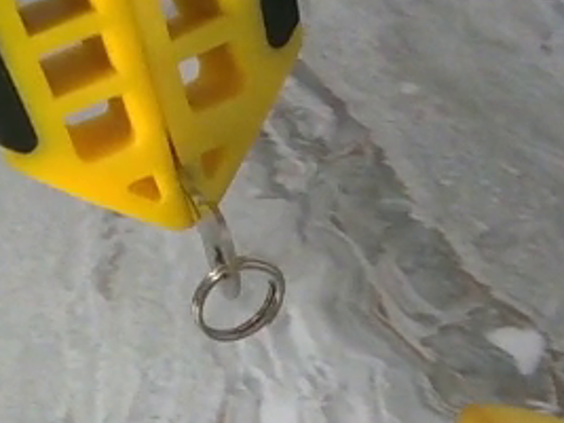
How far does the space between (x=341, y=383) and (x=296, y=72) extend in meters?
0.221

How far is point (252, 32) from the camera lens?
126mm

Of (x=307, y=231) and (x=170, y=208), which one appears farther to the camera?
(x=307, y=231)

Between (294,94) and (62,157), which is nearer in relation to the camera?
(62,157)

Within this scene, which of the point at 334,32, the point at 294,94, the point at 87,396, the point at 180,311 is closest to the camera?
the point at 87,396

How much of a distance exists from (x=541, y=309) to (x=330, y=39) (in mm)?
234

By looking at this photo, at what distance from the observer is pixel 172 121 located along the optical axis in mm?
128

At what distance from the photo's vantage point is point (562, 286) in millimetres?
345

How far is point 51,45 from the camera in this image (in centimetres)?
11.2

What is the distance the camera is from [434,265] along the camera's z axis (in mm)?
358

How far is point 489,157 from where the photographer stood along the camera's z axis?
41.0 centimetres

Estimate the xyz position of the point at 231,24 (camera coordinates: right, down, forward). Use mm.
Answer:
(-8, -28, 123)

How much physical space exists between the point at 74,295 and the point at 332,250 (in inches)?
4.50

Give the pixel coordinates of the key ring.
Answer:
(235, 299)

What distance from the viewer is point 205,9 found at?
123mm

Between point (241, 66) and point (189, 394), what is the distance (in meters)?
0.209

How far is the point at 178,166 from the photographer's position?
0.134 metres

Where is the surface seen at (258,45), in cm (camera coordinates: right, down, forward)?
(-0.4, -2.6, 12.8)
